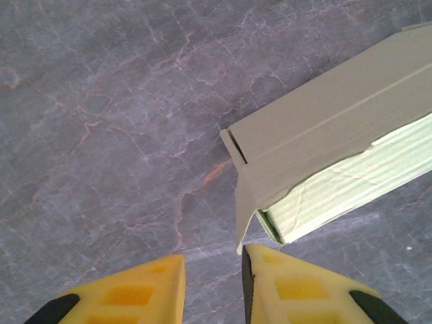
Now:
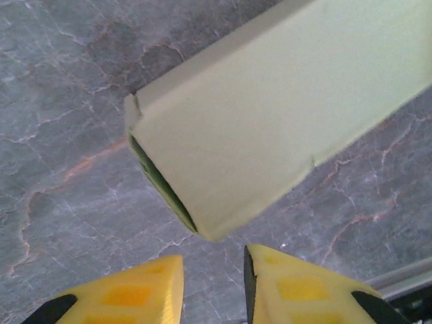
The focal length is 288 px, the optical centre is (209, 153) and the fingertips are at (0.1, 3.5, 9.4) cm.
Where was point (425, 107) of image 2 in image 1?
out of view
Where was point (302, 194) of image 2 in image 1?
[418, 191]
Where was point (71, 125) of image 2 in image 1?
[207, 141]
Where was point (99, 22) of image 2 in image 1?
[221, 69]
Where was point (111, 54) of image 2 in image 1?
[230, 88]
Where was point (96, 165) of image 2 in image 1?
[225, 170]
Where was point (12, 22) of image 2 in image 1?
[172, 80]
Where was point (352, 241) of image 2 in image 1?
out of view
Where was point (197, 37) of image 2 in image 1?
[290, 65]
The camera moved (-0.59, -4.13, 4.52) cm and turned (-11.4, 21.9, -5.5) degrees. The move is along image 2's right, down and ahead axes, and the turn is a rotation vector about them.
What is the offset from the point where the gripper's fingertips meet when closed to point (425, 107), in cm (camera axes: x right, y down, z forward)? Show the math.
Match in image 1: out of view, so can't triangulate
Depth ≈ 23.6 cm
Right of the camera ≈ 17.9 cm
Down from the camera ≈ -3.8 cm
Offset = (right, down, depth) - fingertips = (17.9, -3.8, 23.6) - (0.1, 3.5, 9.4) = (17.8, -7.3, 14.2) cm
Would the fingertips close on that exact spot? no
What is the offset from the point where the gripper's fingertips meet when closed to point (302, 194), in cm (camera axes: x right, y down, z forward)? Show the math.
Match in image 1: (418, 191)
Lens distortion: small
With the camera's turn undone = (418, 191) rotated by (11.4, -21.9, 5.5) degrees = (279, 143)
Parallax in y = 143 - 194 = -51 px
Pixels from centre = 143 - 153 = -10 px
Depth = (focal length * move down - pixels from centre * move ahead) / parallax = (288 * (-4.13) - (-10) * 4.52) / (-51) = (-1189.44 - (-45.2)) / (-51) = -1144.24 / (-51) = 22.4 cm
Right of the camera = (x - centre x) * depth / focal length = (302 - 209) * 22.4 / 288 = 7.2 cm
Down from the camera = (y - centre y) * depth / focal length = (194 - 153) * 22.4 / 288 = 3.2 cm
Offset = (right, down, depth) - fingertips = (7.2, 3.2, 22.4) - (0.1, 3.5, 9.4) = (7.1, -0.3, 13.0) cm
Would the fingertips close on that exact spot? no
